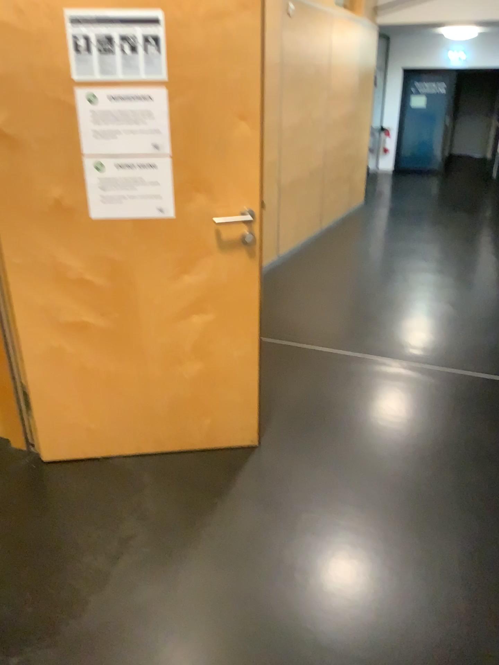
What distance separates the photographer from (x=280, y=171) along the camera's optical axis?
4.97 metres

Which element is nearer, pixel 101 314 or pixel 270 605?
pixel 270 605

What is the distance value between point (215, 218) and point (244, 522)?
3.65 feet

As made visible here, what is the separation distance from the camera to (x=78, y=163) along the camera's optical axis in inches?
74.0

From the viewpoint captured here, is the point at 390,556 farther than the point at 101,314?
No

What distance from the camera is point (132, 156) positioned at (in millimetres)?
1888

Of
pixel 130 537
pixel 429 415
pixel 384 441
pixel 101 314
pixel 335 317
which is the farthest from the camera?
pixel 335 317

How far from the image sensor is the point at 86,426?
2332mm

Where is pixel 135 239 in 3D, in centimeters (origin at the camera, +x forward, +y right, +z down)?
(202, -41, -31)

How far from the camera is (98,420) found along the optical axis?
7.64ft

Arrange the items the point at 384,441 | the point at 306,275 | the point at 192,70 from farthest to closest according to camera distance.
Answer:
the point at 306,275
the point at 384,441
the point at 192,70

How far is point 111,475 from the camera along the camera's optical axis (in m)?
2.25

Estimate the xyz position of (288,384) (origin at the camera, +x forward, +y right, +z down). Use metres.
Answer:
(2.89, 0.21, 0.31)

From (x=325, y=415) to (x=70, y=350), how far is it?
3.95 ft

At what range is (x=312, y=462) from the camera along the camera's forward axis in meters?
2.32

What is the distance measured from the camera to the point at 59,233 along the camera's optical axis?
6.49ft

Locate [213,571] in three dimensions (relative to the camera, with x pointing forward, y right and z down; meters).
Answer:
(1.82, -0.12, 0.81)

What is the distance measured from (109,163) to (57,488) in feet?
4.14

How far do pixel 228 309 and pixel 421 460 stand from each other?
1.03m

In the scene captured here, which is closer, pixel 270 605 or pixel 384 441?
pixel 270 605

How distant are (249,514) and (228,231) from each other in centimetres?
105

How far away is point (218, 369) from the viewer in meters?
2.29

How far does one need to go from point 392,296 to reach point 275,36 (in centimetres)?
233
